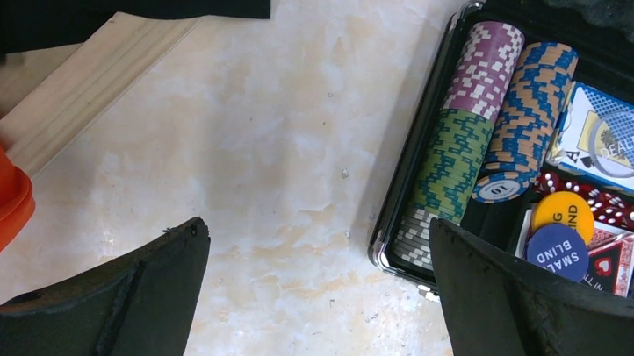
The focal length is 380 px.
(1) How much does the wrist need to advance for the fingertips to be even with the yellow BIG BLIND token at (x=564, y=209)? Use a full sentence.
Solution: For the fingertips to be even with the yellow BIG BLIND token at (x=564, y=209), the arm must advance 0.08 metres.
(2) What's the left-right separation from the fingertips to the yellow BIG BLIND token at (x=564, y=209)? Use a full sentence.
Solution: Centering the tool tip on the yellow BIG BLIND token at (x=564, y=209) calls for a sideways translation of 0.18 metres to the right.
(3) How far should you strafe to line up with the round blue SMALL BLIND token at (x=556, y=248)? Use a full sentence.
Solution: Relative to the jaws, the side-to-side position of the round blue SMALL BLIND token at (x=556, y=248) is 0.17 metres to the right.
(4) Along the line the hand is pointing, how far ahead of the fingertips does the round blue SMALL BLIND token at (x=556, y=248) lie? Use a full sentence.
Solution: The fingertips would draw even with the round blue SMALL BLIND token at (x=556, y=248) after a forward move of 0.06 metres.
